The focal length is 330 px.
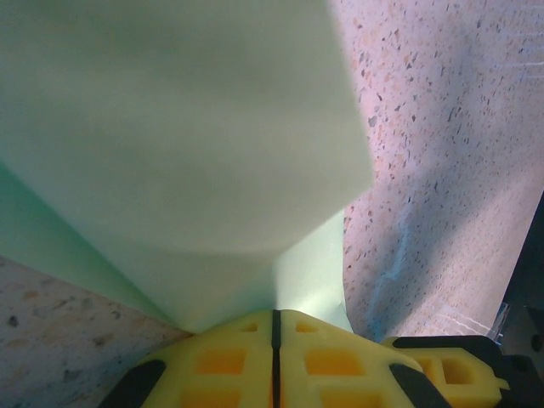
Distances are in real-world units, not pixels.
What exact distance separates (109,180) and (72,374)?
0.036 m

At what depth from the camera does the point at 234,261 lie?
0.078 metres

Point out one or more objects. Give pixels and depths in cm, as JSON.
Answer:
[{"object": "paper", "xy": [188, 127], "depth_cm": 6.0}]

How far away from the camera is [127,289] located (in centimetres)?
6.1

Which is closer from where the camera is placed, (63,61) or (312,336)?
(63,61)

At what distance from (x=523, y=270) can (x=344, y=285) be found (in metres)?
0.554

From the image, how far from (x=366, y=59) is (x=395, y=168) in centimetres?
4.5

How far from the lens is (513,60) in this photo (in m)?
0.178

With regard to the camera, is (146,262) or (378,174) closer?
(146,262)

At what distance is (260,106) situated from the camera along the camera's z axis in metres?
0.070

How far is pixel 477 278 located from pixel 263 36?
0.318 m

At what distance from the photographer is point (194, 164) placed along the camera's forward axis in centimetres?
6.3

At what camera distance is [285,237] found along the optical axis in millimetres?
88

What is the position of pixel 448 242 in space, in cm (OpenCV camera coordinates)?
(10.6, 2.3, 19.7)

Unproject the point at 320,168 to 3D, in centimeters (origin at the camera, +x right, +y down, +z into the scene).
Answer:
(1.3, -0.9, 9.0)

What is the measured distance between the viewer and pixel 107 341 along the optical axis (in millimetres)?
61

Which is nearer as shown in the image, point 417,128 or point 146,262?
point 146,262

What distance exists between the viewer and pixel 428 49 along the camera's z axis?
111mm
